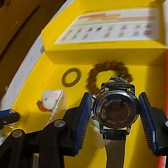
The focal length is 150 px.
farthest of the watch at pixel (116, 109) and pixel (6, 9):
pixel (6, 9)
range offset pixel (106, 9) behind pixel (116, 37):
13.1 centimetres
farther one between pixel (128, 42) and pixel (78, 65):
pixel (78, 65)
